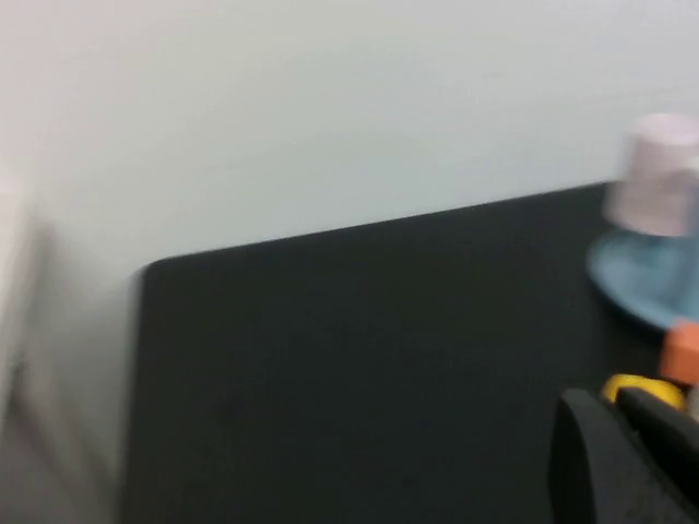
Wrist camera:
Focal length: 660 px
what's the real distance pixel x=639, y=137 to pixel x=580, y=54
7.2 inches

Please determine whether pixel x=393, y=216 is closer to the camera than pixel x=137, y=38. True or false?
false

Pixel x=368, y=127 to pixel x=137, y=38, how far?
9.1 inches

What is the depth value of pixel x=639, y=137?
22.0 inches

From the camera, how far is pixel x=580, y=54?
27.6 inches

depth of pixel x=368, y=127
26.5 inches

what's the real distance pixel x=89, y=252 to pixel x=484, y=221
16.1 inches

Depth reading at pixel x=89, y=252?
26.3 inches

